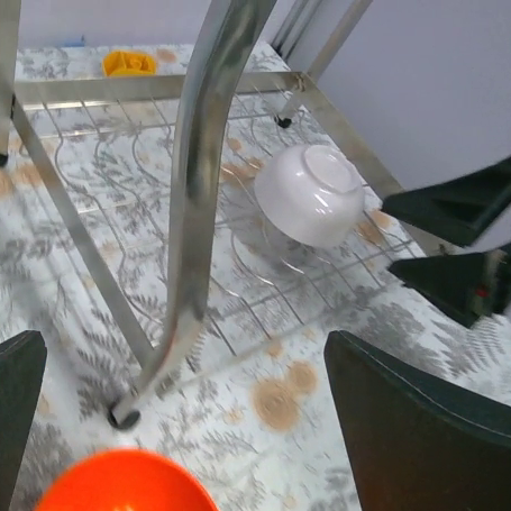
Operator: Relative to my gripper, is the orange bowl seen at x=127, y=496 on the left or the right?
Robot: left
Operator: How far does the arm still need to advance before the fingertips are even with the white bowl seen at x=309, y=182 (m)?
Robot: 0.263
Operator: left or right of the gripper, the white bowl seen at x=309, y=182?
Robot: right
Operator: How far ahead of the fingertips is the rack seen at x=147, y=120, measured along the gripper's pointing direction (m)?
Robot: 0.406
Operator: Which direction and how far sideways to align the fingertips with the rack (m)?
Robot: 0.052 left
